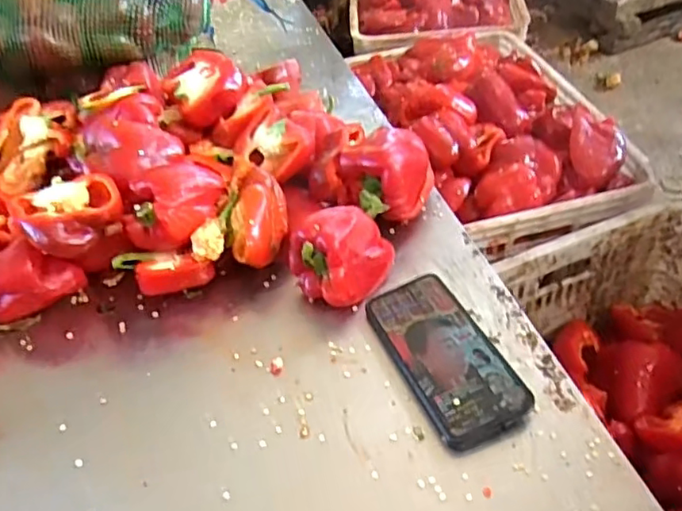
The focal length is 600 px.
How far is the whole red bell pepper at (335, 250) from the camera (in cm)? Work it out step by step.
Edges: (288, 256), (395, 256)
Physical size parallel to the image plane ~ 10.2 cm
Size in pixels = 395 - 288 = 107 px
Distance = focal length * physical size / size in pixels = 600 * 10.2 / 107 = 57.2 cm
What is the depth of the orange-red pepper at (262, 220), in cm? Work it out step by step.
Edges: (260, 167), (255, 268)
Physical size parallel to the image plane ~ 10.3 cm
Size in pixels = sqrt((260 - 255)**2 + (268 - 167)**2) = 101 px
Distance = focal length * physical size / size in pixels = 600 * 10.3 / 101 = 61.2 cm
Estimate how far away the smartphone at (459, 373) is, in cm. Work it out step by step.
Edges: (402, 284), (498, 434)
Physical size parallel to the image plane ~ 15.2 cm
Size in pixels = sqrt((498 - 402)**2 + (434 - 284)**2) = 178 px
Distance = focal length * physical size / size in pixels = 600 * 15.2 / 178 = 51.2 cm
